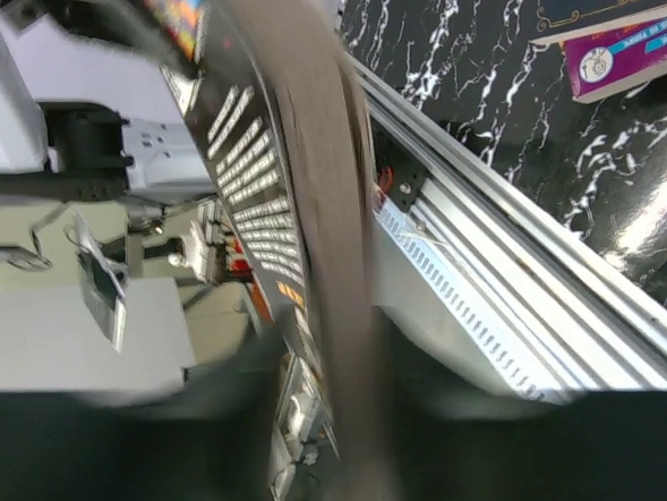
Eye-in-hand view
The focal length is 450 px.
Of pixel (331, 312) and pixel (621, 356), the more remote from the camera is pixel (621, 356).
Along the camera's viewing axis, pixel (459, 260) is 52.3 centimeters out.
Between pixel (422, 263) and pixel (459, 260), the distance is 6.6 centimeters.
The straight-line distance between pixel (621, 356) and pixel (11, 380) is 259.7 centimeters.
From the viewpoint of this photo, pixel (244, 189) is 15.7 centimeters away.
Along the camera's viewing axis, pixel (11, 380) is 215.1 centimeters out.
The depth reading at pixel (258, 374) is 9.1 centimeters.
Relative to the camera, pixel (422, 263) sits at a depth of 58.2 centimeters.
